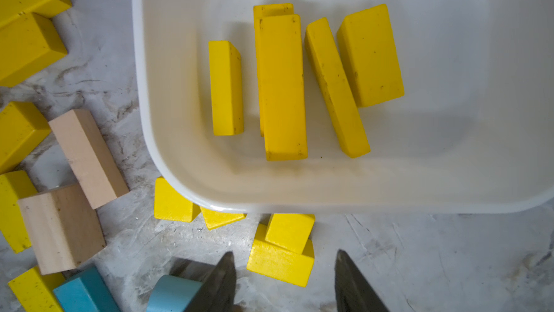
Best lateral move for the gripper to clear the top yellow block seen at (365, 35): left.
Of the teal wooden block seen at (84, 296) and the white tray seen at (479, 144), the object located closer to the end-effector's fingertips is the white tray.
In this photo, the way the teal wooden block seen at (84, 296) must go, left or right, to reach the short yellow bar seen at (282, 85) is right.
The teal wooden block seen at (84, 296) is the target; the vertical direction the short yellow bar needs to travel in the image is down.
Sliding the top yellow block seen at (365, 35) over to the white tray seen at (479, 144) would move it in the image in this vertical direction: down.
